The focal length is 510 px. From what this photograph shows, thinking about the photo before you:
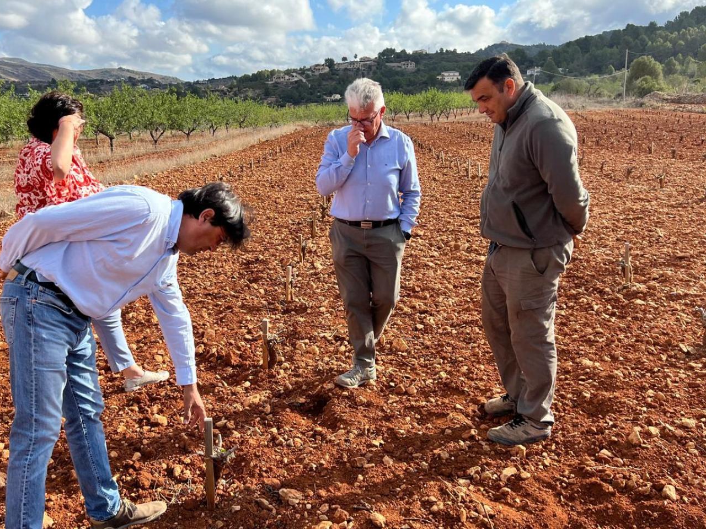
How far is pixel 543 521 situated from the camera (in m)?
2.17

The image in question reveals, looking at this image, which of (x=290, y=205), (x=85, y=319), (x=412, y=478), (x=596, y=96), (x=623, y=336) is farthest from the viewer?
(x=596, y=96)

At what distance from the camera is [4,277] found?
5.57 ft

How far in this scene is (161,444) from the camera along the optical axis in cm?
264

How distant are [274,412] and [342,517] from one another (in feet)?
3.10

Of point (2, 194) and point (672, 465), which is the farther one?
point (2, 194)

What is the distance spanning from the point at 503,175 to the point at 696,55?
9767 cm

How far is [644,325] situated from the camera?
13.2 ft

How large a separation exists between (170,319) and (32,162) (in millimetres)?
1407

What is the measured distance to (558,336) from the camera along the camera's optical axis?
394 centimetres

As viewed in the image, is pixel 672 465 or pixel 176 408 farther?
pixel 176 408

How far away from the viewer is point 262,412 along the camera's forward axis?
2964 millimetres

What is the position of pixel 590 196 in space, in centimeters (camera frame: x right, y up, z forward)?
(399, 114, 893)

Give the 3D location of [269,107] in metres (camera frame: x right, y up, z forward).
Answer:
(-8.62, 16.14, 51.50)

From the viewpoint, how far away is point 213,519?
7.05 ft

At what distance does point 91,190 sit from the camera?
2780mm

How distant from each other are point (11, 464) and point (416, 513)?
1.57m

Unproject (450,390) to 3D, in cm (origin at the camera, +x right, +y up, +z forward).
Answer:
(60, -79, 325)

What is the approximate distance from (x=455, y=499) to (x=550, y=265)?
3.69 ft

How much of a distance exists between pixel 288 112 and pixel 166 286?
5504 centimetres

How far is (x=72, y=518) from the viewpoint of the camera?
2133 millimetres

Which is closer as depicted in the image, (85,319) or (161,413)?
(85,319)

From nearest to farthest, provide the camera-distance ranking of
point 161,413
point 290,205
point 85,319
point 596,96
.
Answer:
point 85,319 < point 161,413 < point 290,205 < point 596,96
